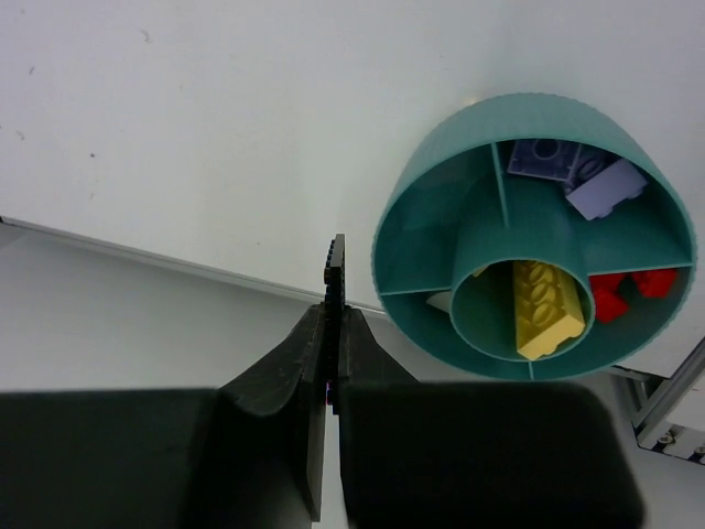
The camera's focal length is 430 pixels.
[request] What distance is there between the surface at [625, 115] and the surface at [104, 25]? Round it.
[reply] That's roughly 34 cm.
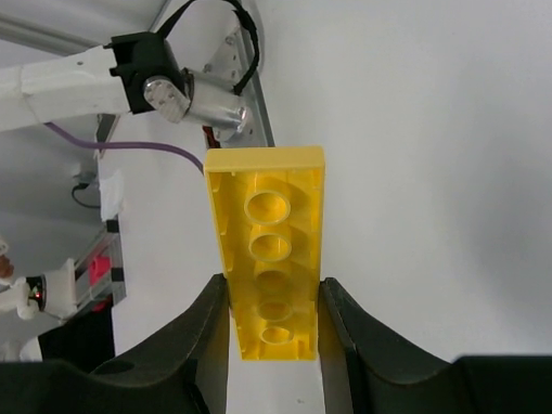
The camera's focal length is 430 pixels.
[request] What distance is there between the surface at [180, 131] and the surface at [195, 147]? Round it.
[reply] That's roughly 7 cm.
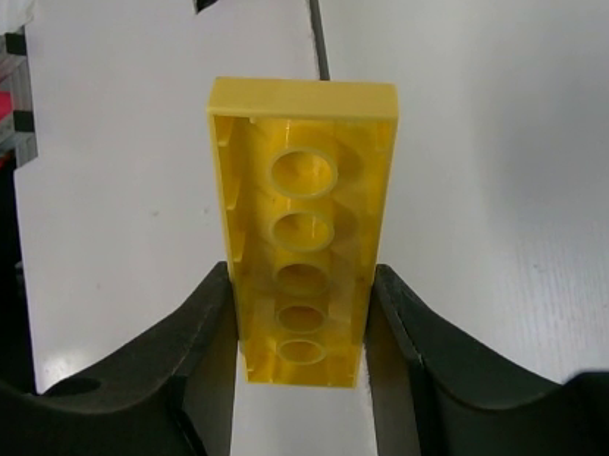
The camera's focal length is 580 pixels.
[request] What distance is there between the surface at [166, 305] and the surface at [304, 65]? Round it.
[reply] That's roughly 28 cm.
